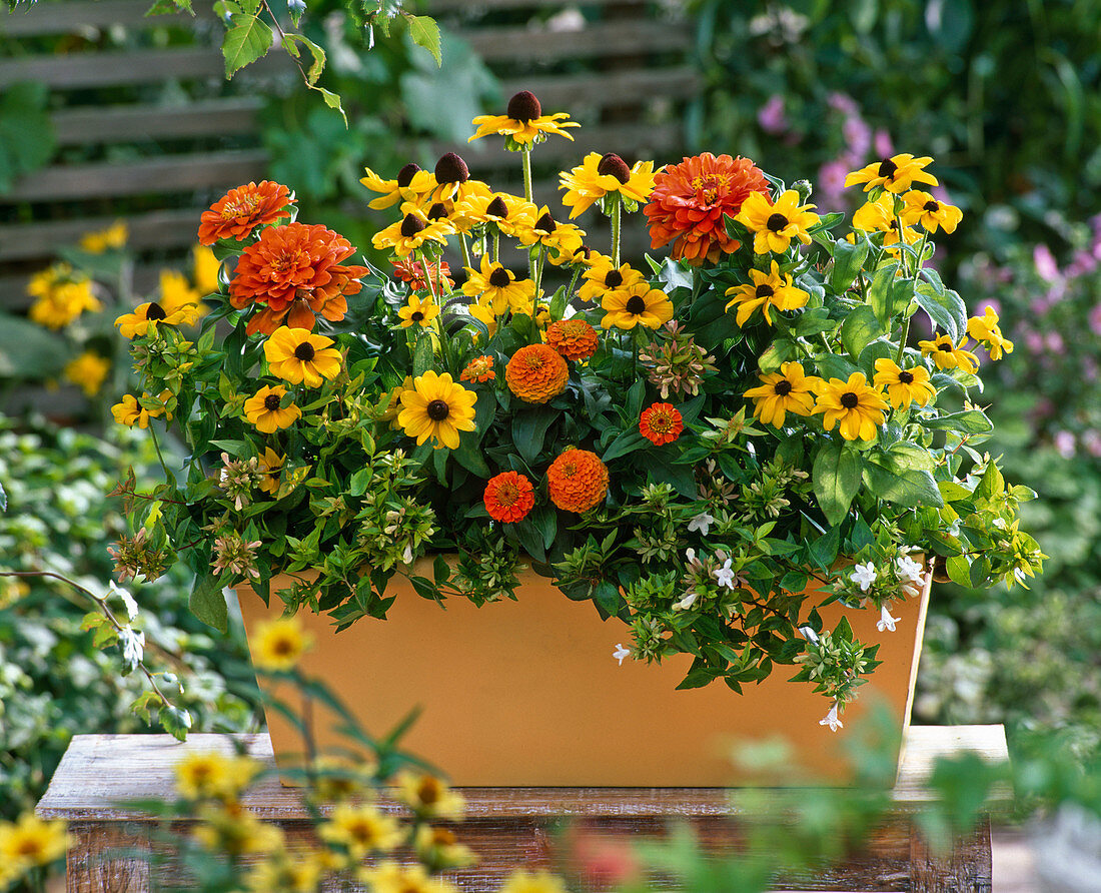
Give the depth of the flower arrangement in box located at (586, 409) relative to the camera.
~41.9 in.

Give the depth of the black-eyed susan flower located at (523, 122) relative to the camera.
~42.2 in.

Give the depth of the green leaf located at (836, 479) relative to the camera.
~39.7 in.

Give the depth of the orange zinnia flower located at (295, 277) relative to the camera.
~40.1 in.

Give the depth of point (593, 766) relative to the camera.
~43.2 in.

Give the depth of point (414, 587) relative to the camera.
~41.3 in.

